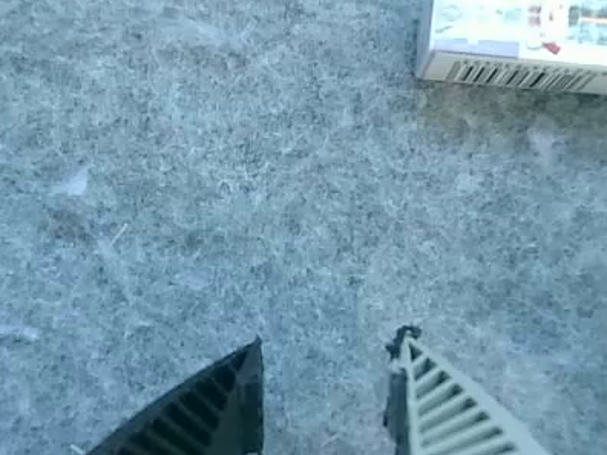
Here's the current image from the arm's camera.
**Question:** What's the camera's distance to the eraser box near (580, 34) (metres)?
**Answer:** The depth is 0.157m.

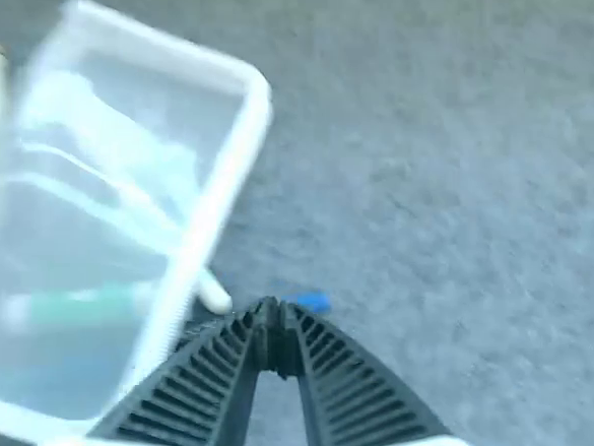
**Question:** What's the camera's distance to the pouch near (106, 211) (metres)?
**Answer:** The depth is 0.248m.

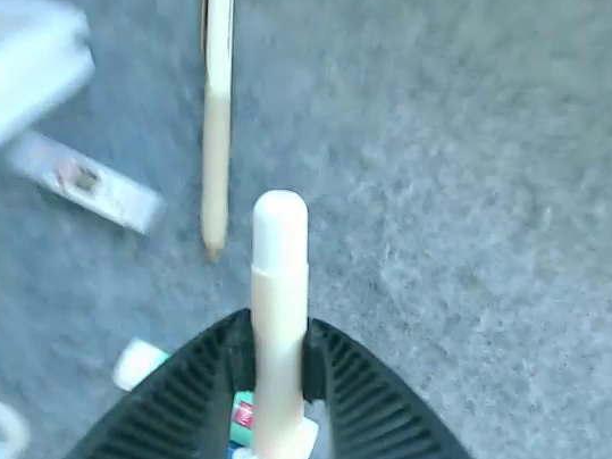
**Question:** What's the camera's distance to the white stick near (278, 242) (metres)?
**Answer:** The depth is 0.108m.

